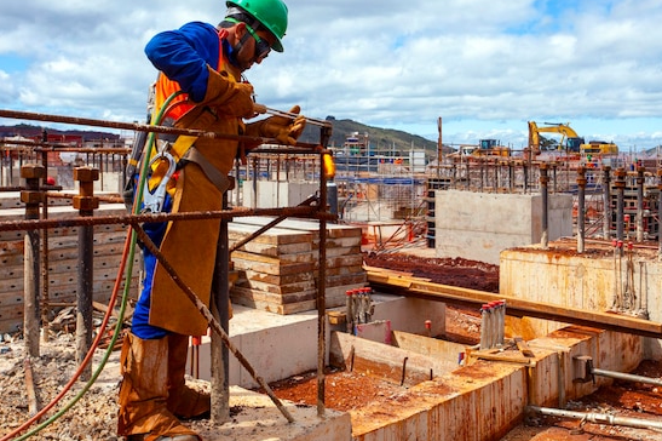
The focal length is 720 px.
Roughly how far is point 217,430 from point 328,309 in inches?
254

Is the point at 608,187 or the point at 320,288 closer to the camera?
the point at 320,288

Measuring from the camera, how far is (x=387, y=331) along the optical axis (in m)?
10.1

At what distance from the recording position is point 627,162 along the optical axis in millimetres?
30911

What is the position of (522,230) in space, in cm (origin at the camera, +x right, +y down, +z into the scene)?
(497, 27, 1870)

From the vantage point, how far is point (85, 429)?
362 cm

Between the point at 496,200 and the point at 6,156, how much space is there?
2297cm

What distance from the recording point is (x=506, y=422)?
7014 mm

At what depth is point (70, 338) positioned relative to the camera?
590cm

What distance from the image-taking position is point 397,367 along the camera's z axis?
28.6 ft

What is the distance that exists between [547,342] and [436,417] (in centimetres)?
277

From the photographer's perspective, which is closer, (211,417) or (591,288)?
(211,417)

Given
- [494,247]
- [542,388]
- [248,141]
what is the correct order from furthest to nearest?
[494,247] → [542,388] → [248,141]

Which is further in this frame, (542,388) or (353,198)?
(353,198)

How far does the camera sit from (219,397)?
380cm

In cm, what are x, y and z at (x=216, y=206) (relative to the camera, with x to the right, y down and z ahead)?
(-57, -7, 357)

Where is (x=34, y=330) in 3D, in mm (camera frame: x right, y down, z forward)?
(-1938, 716, 4724)

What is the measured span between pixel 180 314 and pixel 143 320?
0.18m

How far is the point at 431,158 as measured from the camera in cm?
4481

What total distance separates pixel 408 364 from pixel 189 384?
4654mm

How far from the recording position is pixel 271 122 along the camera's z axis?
12.6 ft

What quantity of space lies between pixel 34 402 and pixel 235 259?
6335 mm

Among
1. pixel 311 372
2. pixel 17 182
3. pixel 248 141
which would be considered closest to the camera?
pixel 248 141
